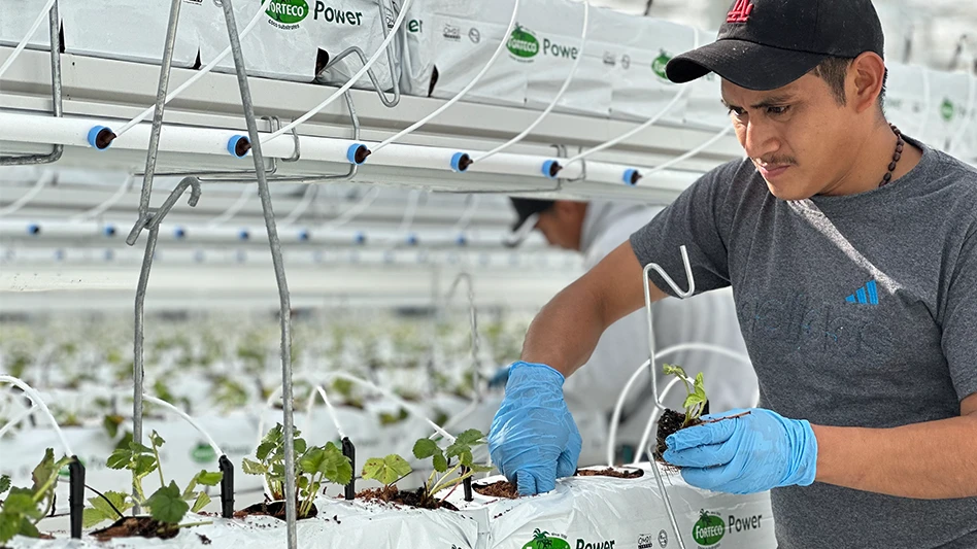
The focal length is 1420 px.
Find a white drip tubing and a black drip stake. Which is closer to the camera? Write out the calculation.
White drip tubing: at (187, 419), depth ≈ 172.9 cm
Black drip stake: at (75, 494), depth ≈ 146.3 cm
Comparison: 146.3 < 172.9
Closer: black drip stake
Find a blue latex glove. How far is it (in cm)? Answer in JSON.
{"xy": [745, 452], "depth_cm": 159.5}
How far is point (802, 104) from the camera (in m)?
1.70
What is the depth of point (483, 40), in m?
2.04
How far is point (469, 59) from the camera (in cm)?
203.0
